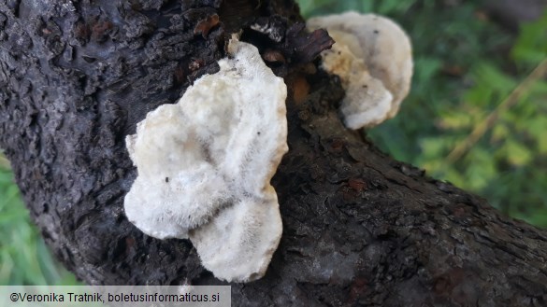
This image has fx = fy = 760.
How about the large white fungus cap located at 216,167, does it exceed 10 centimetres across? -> No.
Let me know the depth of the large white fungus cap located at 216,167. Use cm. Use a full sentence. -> Seen from the camera, the large white fungus cap located at 216,167 lies at a depth of 26.1 centimetres.
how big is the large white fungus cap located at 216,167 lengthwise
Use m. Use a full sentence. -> The length of the large white fungus cap located at 216,167 is about 0.078 metres.
